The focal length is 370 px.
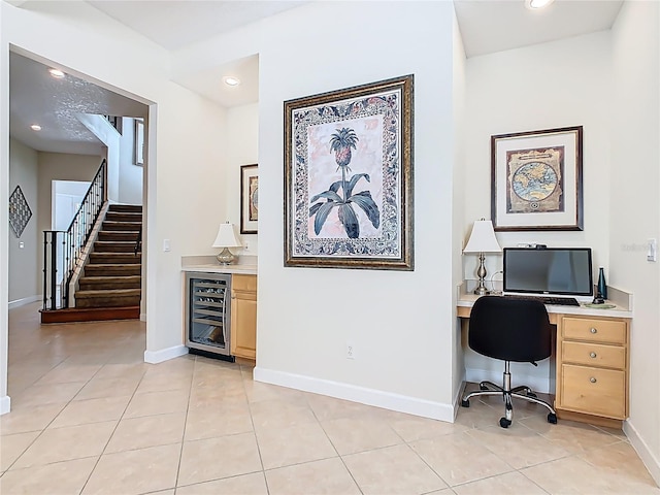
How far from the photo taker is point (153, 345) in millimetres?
3674

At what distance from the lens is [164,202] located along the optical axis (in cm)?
374

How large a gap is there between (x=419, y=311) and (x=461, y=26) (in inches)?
84.0

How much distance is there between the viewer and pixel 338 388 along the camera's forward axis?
285 cm

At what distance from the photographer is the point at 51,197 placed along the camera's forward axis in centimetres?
743

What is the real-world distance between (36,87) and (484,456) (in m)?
5.92

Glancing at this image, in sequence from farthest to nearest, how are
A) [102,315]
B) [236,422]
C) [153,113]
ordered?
[102,315] → [153,113] → [236,422]

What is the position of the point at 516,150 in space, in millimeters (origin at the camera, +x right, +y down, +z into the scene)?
(1546, -810, 3102)

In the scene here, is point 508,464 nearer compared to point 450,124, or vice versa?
point 508,464

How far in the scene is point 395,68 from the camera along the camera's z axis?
105 inches

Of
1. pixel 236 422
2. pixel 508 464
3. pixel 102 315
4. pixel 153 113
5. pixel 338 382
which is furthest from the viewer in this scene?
pixel 102 315

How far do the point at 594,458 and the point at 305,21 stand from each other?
3557mm

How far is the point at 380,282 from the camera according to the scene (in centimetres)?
272

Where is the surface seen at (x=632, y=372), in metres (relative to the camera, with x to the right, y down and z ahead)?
(1.82, 0.75, 2.25)

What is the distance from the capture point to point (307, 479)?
1845 mm

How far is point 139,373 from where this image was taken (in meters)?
3.35

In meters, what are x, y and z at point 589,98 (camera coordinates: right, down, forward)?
(2.01, -1.15, 2.89)

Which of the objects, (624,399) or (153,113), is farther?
(153,113)

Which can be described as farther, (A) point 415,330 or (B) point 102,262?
(B) point 102,262

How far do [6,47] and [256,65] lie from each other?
5.93 ft

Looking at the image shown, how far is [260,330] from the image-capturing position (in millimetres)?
3225

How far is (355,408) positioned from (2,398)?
2.39m

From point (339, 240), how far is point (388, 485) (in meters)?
1.61
